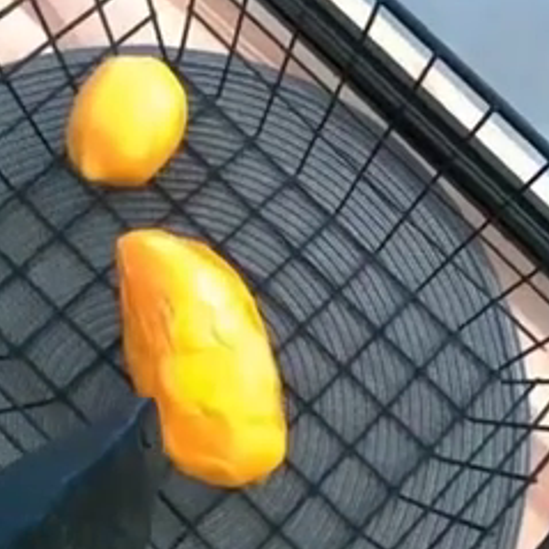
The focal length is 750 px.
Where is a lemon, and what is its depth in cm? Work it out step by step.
Location: (127, 120)
Endpoints: (128, 56), (128, 184)
Size in the image = 184 - 56 = 128 px
Real size ≈ 5.9 cm
Depth = focal length * real size / size in the image = 750 * 5.9 / 128 = 34.6 cm
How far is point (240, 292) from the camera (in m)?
0.315
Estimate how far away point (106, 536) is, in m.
0.085
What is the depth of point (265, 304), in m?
0.369
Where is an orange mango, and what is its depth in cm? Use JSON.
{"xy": [203, 352], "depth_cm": 30.1}
